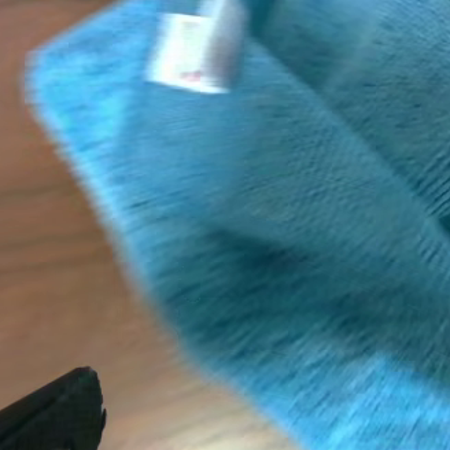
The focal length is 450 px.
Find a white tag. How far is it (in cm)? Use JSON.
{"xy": [192, 66], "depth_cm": 12.6}
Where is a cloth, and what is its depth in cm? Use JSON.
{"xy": [390, 239], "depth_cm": 11.8}
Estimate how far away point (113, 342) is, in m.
0.16
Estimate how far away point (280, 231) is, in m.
0.12
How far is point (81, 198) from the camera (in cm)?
16.8
